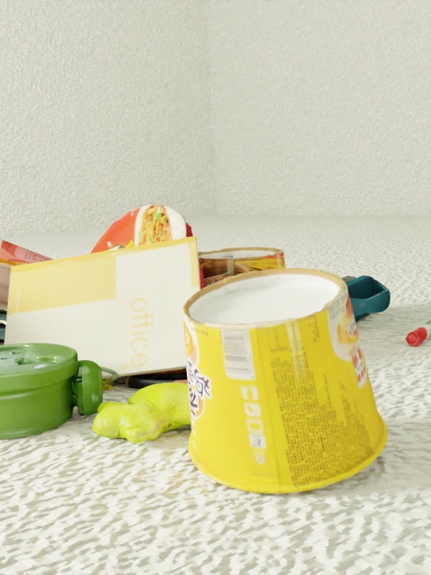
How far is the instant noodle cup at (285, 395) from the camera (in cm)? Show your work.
Opposite edges: (285, 268), (285, 493)
Actual span ≈ 15.3 cm
Apparent span = 493 - 268 = 225 px
Focal length ≈ 730 px
Depth = focal length × actual span / apparent span = 730 × 15.3 / 225 = 49.6 cm
